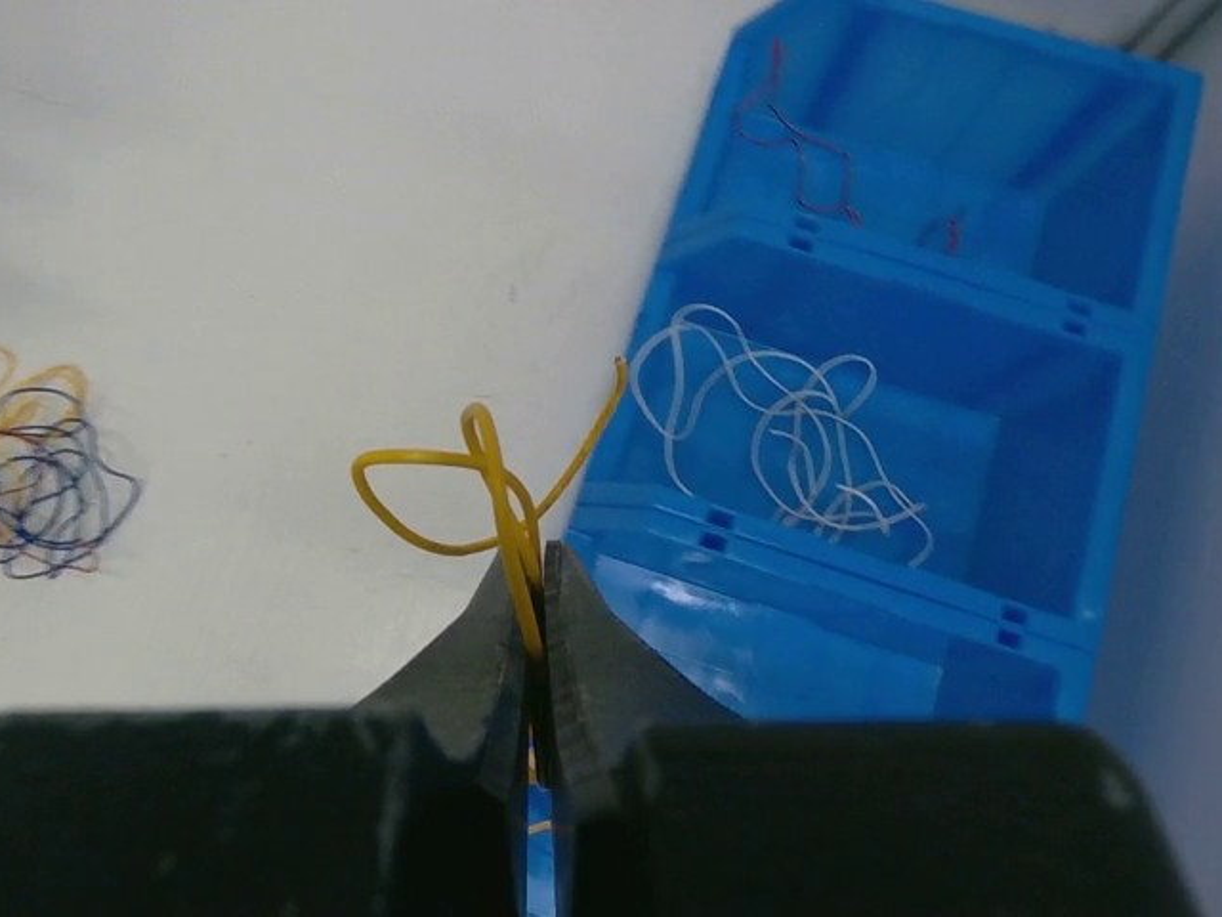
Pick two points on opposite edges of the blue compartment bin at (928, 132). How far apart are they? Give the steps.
Actual size ≈ 24.4 cm
Edge pixels: (711, 103), (1181, 188)
Size in pixels = sqrt((1181 - 711)^2 + (188 - 103)^2) = 478 px
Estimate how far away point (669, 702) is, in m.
0.08
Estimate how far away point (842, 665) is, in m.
0.46
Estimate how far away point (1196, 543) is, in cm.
36.0
